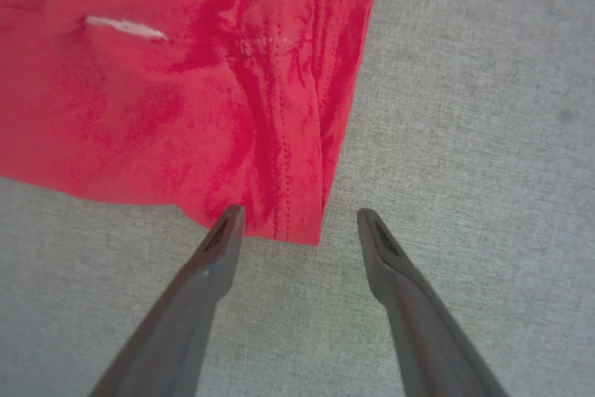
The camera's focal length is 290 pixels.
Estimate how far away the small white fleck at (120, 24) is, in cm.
11.3
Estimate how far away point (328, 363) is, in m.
0.122
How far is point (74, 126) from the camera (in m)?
0.117
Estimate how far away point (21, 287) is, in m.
0.124
